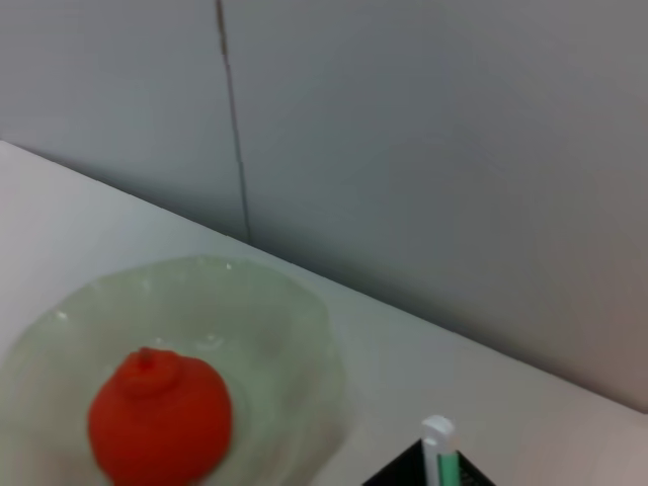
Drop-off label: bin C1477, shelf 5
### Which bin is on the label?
Bin C1477

### Is the plate located at (262, 323) more remote from the camera than the spot at pixel (146, 63)? Write 1 for yes and 0 for no.
0

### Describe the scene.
A pale green dish holding a round red object sits on a white surface. Behind it is a plain grey wall with a dark vertical seam. A black item with a white and green tip pokes in at the bottom edge.

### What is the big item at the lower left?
It is a pale green plate or shallow bowl.

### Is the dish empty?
No, it has a round red object in it.

